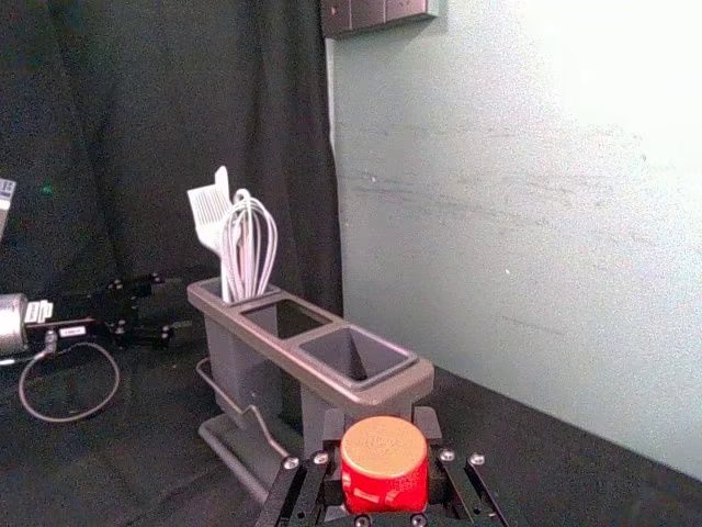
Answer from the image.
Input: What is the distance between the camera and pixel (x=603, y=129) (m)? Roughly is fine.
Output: 0.61 m
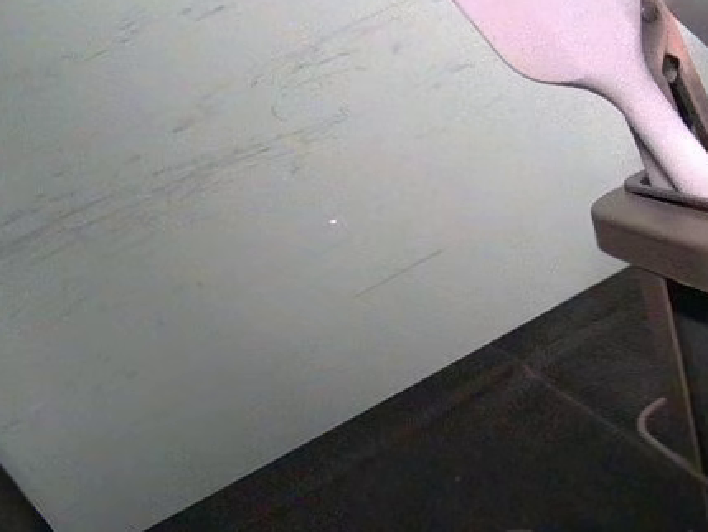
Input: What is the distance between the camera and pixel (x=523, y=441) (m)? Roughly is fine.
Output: 0.37 m
